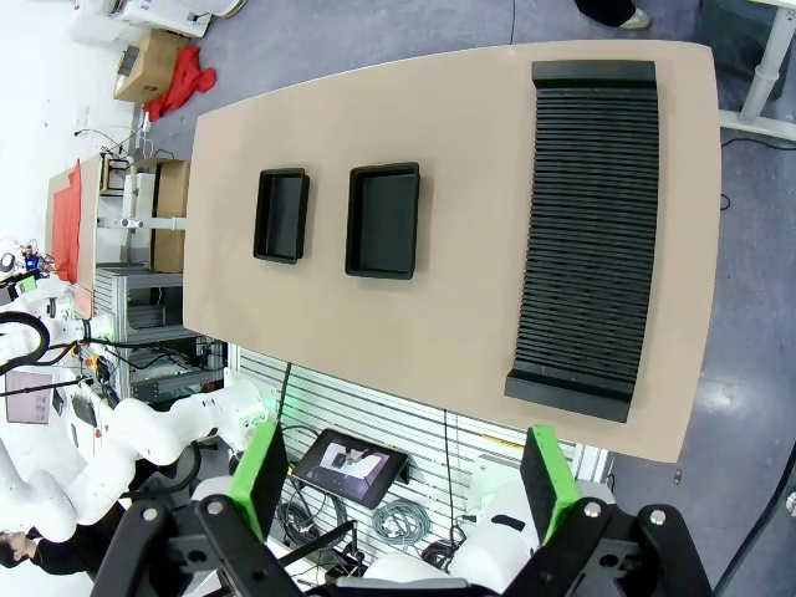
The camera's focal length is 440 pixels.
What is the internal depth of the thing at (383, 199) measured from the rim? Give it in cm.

2.9 cm

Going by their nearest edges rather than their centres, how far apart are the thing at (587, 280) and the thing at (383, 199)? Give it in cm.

18.0 cm

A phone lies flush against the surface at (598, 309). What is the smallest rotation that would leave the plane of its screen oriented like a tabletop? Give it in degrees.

1°

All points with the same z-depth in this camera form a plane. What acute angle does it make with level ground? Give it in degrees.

33°

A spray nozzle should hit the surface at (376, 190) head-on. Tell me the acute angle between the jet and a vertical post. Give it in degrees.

4°

